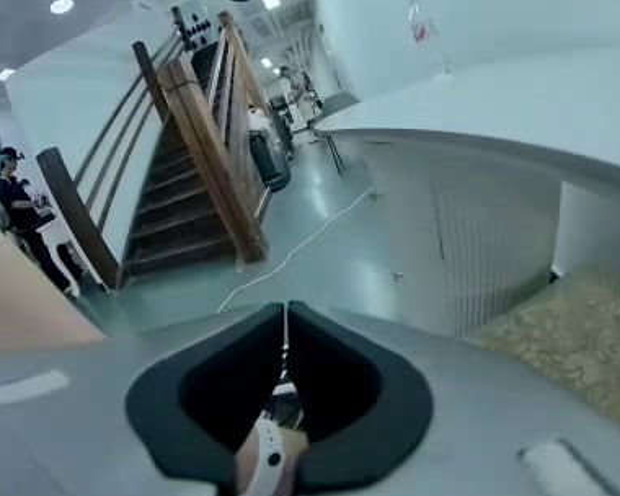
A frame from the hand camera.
Depth to the surface at 407,261, please. I need it in cm.
Answer:
52
So how far away from us is the wooden staircase @ 196,155 in this picture (cm)?
Answer:
120
Tell me the distance from the camera to the surface at 328,10. I need it in cm.
Answer:
202
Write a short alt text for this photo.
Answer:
A tilted wide-angle view past a black gripper shows a wooden staircase and a pale green floor in an indoor workspace.
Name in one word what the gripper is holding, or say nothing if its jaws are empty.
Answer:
Nothing
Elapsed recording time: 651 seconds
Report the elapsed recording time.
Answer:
The elapsed recording time is 651 seconds.
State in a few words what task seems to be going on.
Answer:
Moving a gripper through a workspace
